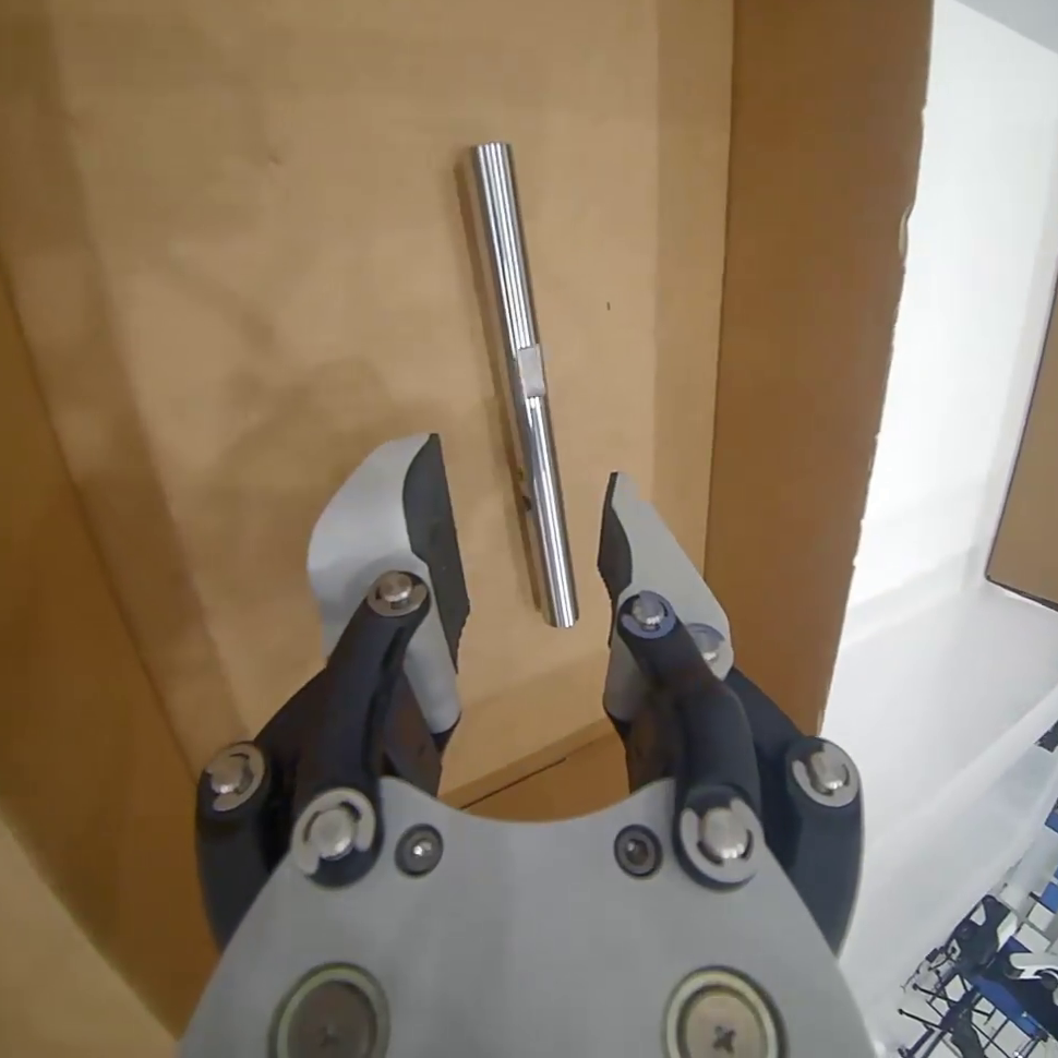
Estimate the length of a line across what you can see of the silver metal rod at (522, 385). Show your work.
Actual size ≈ 15.5 cm
Edge pixels: (486, 143), (559, 626)
Size in pixels = √((559 − 486)² + (626 − 143)²) = 488 px
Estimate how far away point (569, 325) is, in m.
0.17
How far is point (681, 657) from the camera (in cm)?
8.5
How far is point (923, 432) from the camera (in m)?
0.30
